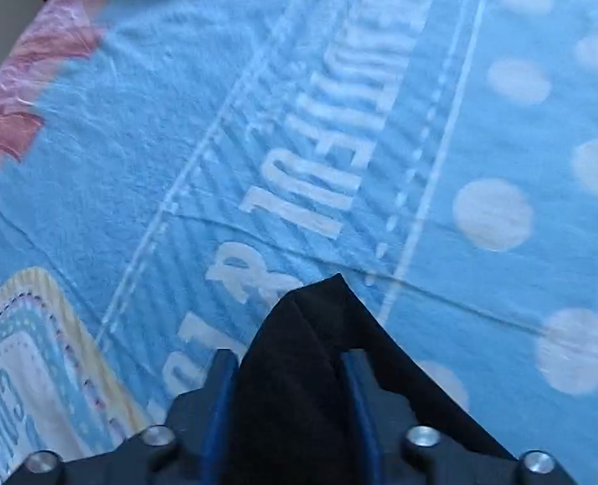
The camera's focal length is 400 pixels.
[request] Depth estimate for pixel x=204, y=476, please. Use metres.
[reply] 0.067
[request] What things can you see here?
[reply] Black fabric, a blue patterned cloth, and a gripper.
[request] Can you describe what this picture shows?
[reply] A gripper with two dark fingers is at a piece of black fabric lying on a blue printed cloth with white dots and lettering.
[request] Would you say pixel x=6, y=136 or the point at x=300, y=393 is farther from the camera?
[reply] pixel x=6, y=136
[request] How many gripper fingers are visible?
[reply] Two.
